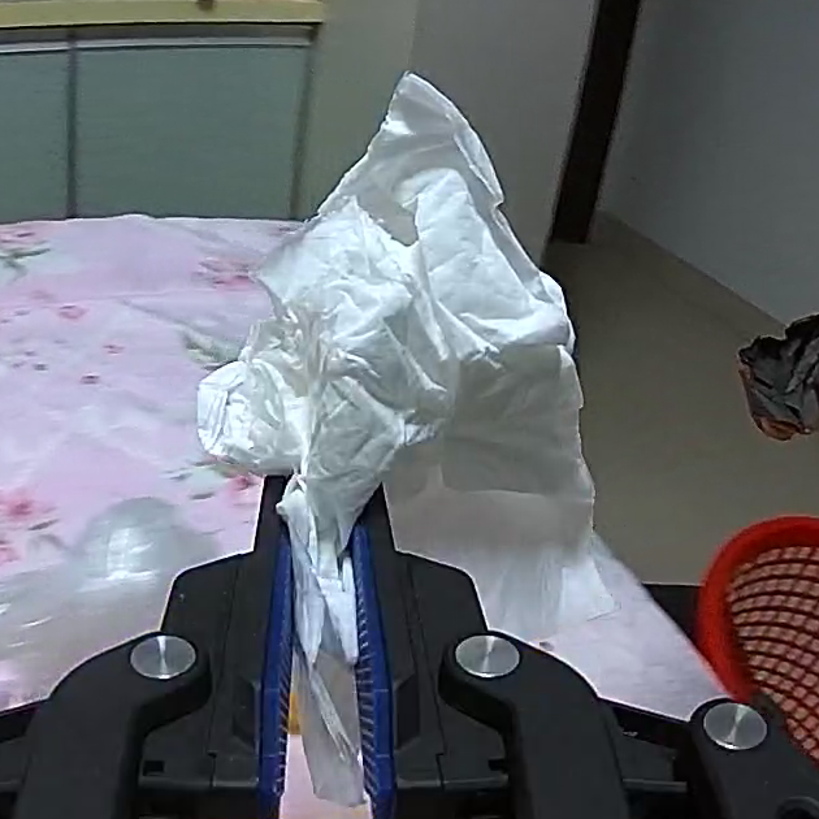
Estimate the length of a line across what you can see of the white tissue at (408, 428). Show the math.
Real size ~ 5.0 cm
Edges: (272, 473), (575, 374)
Size in the image = sqrt((575 - 272)**2 + (473 - 374)**2) = 319 px
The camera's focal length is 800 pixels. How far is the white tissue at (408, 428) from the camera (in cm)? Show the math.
Distance from the camera = focal length * real size / size in the image = 800 * 5.0 / 319 = 12.5 cm
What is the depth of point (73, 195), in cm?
117.8
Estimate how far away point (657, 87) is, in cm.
223.1
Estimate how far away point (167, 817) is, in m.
0.061
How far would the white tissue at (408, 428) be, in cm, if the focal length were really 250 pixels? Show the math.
Distance from the camera = focal length * real size / size in the image = 250 * 5.0 / 319 = 3.9 cm
